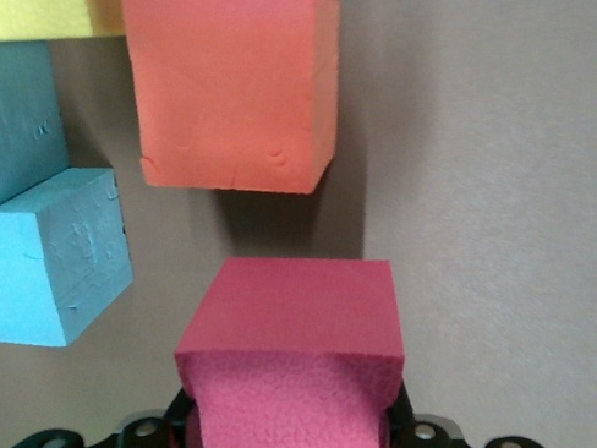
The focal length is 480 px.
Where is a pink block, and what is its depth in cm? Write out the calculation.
Position in the image: (290, 350)
Edge pixels: (184, 385), (399, 385)
Size in pixels = 399 - 184 = 215 px
True size ≈ 5.9 cm
Depth = focal length · true size / size in pixels = 480 · 5.9 / 215 = 13.2 cm
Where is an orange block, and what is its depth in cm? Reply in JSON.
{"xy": [235, 65], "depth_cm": 14.1}
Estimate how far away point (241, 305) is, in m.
0.144
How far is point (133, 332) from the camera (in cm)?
26.1
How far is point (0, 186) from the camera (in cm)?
18.2
